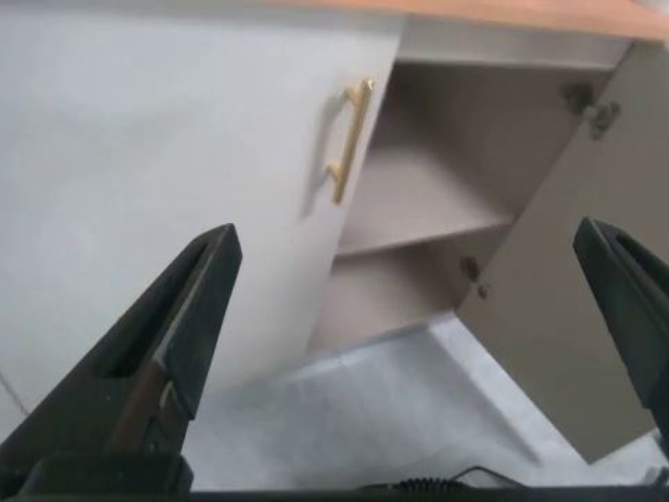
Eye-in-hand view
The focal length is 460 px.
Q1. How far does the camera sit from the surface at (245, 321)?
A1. 66.9 centimeters

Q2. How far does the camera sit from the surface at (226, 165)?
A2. 44.3 centimeters

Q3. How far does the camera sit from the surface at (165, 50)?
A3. 33.6 centimeters

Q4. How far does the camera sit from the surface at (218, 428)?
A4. 86.9 centimeters

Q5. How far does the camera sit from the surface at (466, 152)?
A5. 91.4 centimeters

